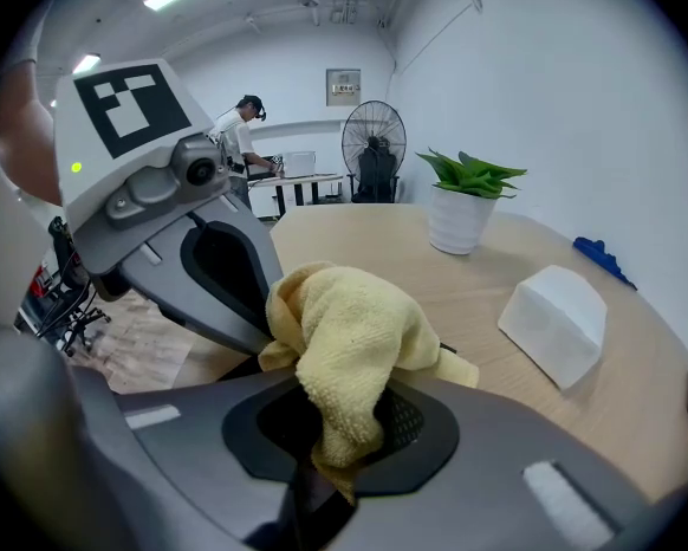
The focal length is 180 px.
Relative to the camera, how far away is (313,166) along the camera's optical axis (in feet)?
5.208

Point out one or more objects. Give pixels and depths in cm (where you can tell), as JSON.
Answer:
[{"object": "cloth", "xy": [343, 332], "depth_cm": 7.2}, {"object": "person", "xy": [234, 136]}, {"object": "fan", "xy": [372, 140], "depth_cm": 177.9}]

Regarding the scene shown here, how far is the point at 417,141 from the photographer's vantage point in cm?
152.8

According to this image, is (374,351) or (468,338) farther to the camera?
(468,338)

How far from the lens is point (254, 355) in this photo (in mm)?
104

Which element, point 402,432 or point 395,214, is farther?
point 395,214

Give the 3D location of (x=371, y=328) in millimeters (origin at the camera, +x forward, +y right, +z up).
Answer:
(73, 12, -22)

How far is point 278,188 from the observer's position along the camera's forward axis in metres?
1.870

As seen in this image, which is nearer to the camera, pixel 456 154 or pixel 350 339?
pixel 350 339

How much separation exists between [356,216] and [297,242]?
182 millimetres

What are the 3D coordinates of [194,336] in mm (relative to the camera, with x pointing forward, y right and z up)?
(143, -149, -60)

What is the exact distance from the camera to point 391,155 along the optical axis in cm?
191.7

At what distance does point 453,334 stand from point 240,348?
0.168 metres

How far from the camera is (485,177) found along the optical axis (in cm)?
16.2

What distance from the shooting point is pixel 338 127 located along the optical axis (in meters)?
2.139

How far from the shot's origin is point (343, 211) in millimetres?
474

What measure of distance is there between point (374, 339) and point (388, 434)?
0.166 ft

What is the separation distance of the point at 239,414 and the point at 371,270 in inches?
8.02
